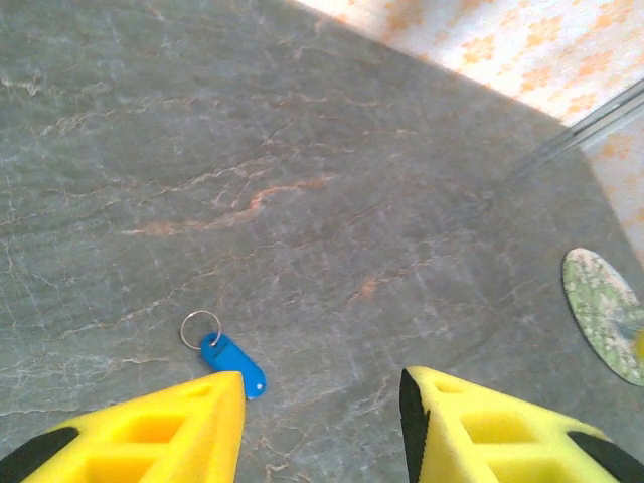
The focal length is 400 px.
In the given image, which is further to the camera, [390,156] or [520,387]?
[390,156]

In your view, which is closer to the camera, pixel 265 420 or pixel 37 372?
pixel 37 372

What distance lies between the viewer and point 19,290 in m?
0.206

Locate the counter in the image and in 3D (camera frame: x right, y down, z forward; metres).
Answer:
(302,151), at (-0.013, -0.082, 0.356)

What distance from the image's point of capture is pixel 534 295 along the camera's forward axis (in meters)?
0.440

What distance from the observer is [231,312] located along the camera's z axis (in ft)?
0.848

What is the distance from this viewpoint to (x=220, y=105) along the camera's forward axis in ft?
1.087

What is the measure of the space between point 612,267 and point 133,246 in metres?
0.634

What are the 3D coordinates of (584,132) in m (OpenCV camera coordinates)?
(0.520, -0.215, 0.764)

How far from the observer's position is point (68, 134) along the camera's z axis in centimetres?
25.6

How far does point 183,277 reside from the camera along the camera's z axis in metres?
0.253

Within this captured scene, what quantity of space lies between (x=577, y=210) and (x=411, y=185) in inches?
13.66

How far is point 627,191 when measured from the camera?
0.713m

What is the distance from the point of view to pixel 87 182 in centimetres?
24.8

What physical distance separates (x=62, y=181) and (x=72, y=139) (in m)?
0.033

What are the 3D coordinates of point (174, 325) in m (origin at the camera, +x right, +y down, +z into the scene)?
(-0.086, 0.050, 0.237)

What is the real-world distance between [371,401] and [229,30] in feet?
1.166

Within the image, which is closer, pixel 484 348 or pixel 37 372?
pixel 37 372
